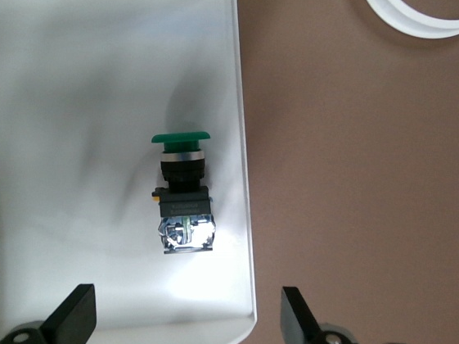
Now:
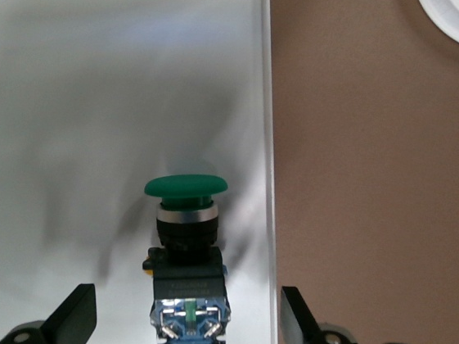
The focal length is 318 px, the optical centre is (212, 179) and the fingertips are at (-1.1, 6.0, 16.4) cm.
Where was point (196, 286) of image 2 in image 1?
[189, 207]
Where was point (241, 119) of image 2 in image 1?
[219, 92]
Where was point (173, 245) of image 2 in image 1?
[173, 178]
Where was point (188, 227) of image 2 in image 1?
[183, 164]
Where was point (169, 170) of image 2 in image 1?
[168, 129]
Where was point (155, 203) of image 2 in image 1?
[158, 154]
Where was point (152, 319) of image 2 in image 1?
[160, 231]
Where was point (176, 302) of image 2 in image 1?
[176, 218]
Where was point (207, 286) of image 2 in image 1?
[197, 206]
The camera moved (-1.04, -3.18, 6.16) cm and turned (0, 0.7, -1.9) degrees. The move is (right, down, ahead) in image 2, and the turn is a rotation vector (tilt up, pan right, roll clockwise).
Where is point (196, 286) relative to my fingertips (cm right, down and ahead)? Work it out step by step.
Same point in image 1: (189, 207)
Lens distortion: small
Corrected for the turn = (189, 207) rotated by (0, -0.7, 1.9) degrees = (184, 206)
Shift in y = 206 - 286 = -80 px
Pixels from centre = 206 - 179 = 27 px
Depth = (focal length * move down - pixels from centre * move ahead) / shift = (318 * (-3.18) - 27 * 6.16) / (-80) = (-1011.24 - 166.32) / (-80) = -1177.56 / (-80) = 14.7 cm
Right of the camera = (x - centre x) * depth / focal length = (196 - 212) * 14.7 / 318 = -0.7 cm
Down from the camera = (y - centre y) * depth / focal length = (286 - 179) * 14.7 / 318 = 4.9 cm
Offset = (right, down, depth) - fingertips = (-0.7, 4.9, 14.7) - (-1.1, 6.0, 16.4) = (0.4, -1.1, -1.7) cm
Is that point where the fingertips would close? maybe
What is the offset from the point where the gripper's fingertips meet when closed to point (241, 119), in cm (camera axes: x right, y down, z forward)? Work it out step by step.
Same point in image 1: (219, 92)
Lens distortion: small
Corrected for the turn = (219, 92) rotated by (0, -0.7, 1.9) degrees = (218, 92)
Shift in y = 92 - 119 = -27 px
Pixels from centre = 92 - 179 = -87 px
Depth = (focal length * move down - pixels from centre * move ahead) / shift = (318 * (-3.18) - (-87) * 6.16) / (-27) = (-1011.24 - (-535.92)) / (-27) = -475.32 / (-27) = 17.6 cm
Right of the camera = (x - centre x) * depth / focal length = (241 - 212) * 17.6 / 318 = 1.6 cm
Down from the camera = (y - centre y) * depth / focal length = (119 - 179) * 17.6 / 318 = -3.3 cm
Offset = (right, down, depth) - fingertips = (1.6, -3.3, 17.6) - (-1.1, 6.0, 16.4) = (2.7, -9.3, 1.2) cm
Is that point where the fingertips would close? no
